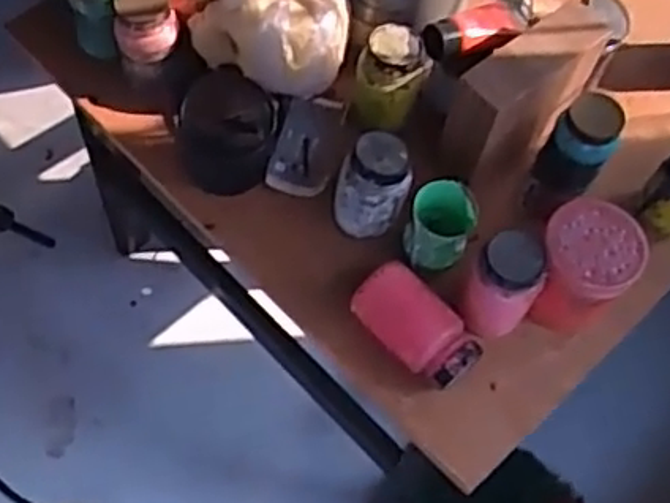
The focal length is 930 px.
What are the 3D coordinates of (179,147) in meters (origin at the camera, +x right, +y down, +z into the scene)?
(-0.159, -0.106, 0.948)

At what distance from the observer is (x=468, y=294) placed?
0.83m

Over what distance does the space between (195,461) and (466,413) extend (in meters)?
0.65

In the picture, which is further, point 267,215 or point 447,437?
point 267,215

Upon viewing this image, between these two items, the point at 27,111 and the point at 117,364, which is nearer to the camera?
the point at 117,364

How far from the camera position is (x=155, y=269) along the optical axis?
4.888 feet

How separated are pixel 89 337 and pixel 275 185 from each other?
0.61 m

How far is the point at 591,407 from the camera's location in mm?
1462

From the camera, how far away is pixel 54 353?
4.566ft

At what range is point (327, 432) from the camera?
54.68 inches

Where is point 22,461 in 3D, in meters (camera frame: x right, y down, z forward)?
(-0.452, 0.303, 1.333)

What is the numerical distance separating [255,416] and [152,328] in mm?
213

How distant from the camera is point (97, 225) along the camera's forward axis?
150.1cm

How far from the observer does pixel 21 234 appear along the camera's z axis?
1452 mm

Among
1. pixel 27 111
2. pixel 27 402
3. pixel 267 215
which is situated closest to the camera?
pixel 267 215

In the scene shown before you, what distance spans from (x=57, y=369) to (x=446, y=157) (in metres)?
0.75

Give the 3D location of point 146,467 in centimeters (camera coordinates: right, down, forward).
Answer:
(-28.0, 32.0, 137.0)

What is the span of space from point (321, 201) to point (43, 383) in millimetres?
660

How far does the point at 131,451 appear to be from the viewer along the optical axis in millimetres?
1373

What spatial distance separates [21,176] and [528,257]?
3.330 ft

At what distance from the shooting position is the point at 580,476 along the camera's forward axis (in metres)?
1.41

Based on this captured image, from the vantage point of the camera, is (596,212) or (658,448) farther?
(658,448)

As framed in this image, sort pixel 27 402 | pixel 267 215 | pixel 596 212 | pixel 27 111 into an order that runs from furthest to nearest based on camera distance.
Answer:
pixel 27 111
pixel 27 402
pixel 267 215
pixel 596 212
